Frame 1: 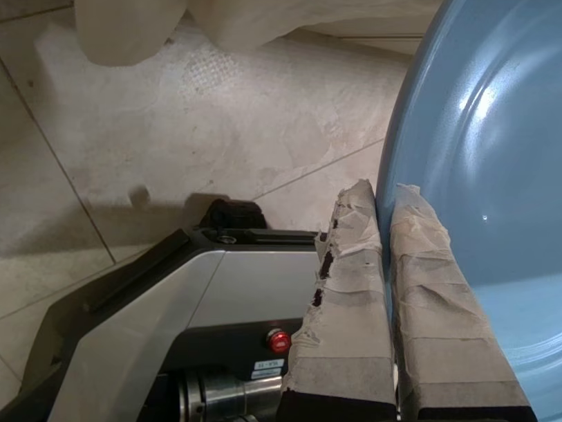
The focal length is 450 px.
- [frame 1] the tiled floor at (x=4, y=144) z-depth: 596 millimeters.
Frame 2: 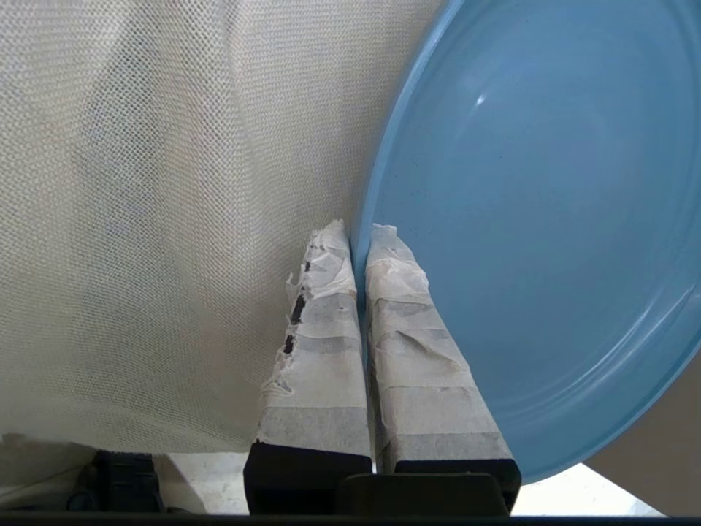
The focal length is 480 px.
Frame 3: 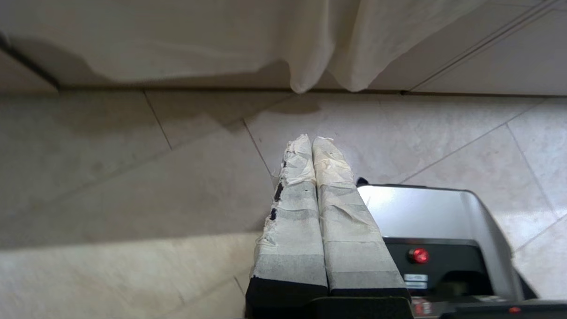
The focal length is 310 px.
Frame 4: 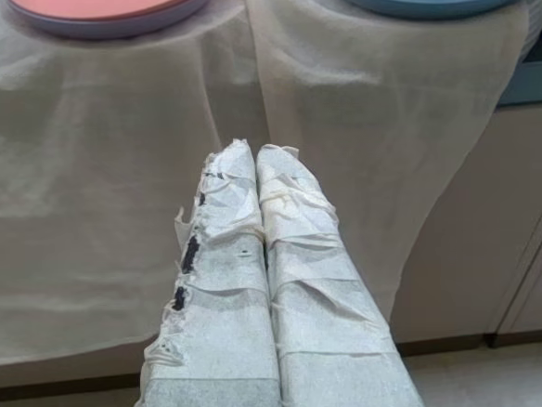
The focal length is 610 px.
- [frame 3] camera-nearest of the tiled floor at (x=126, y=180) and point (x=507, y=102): The tiled floor at (x=126, y=180).
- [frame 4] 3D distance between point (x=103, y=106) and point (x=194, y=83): 73 millimeters.
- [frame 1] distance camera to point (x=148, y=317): 476 millimeters.
